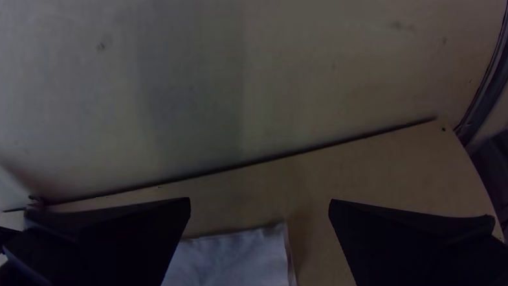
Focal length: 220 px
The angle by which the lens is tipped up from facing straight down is 38 deg.
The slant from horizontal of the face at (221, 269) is 1 deg.
